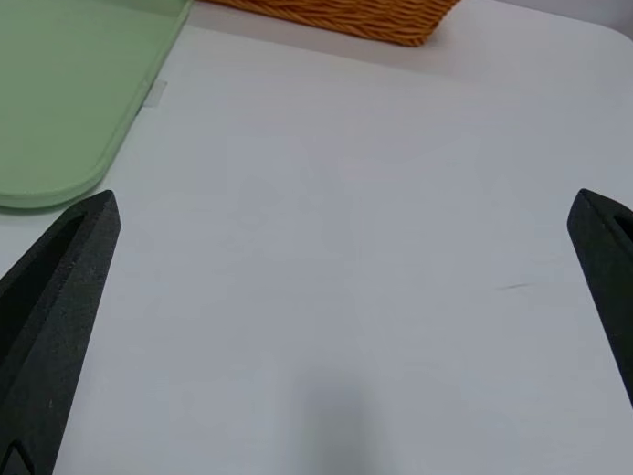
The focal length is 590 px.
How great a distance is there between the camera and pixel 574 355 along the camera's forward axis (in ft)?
0.854

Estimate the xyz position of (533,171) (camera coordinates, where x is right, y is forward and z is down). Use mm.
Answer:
(133, 369, -41)

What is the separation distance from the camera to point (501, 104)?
427mm

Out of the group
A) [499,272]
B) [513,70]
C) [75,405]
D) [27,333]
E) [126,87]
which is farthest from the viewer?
[513,70]

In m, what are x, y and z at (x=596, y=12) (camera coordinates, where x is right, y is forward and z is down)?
(0.284, 0.611, -0.229)

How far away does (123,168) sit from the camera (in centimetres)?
28.7

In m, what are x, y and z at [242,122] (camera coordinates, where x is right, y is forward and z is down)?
(-0.043, 0.338, -0.066)

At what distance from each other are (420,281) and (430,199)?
6.5 centimetres

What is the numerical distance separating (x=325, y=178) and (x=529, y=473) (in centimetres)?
17.0

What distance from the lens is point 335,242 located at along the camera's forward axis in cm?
28.0

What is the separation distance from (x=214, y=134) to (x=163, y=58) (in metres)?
0.081

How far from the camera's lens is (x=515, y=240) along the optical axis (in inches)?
12.32

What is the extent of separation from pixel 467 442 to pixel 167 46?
0.293m

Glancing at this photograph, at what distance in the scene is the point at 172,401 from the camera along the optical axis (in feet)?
0.661

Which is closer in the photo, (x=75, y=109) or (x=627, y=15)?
(x=75, y=109)

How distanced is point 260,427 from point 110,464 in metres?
0.050

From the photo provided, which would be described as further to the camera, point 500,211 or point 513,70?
point 513,70

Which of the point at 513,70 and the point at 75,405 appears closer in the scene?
the point at 75,405

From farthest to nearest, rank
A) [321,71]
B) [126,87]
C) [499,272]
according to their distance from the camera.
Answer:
[321,71], [126,87], [499,272]

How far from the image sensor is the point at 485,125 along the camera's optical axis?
39.8 centimetres

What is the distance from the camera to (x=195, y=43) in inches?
15.66

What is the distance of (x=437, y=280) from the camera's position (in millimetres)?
277

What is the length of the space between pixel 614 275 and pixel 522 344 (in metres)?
0.165
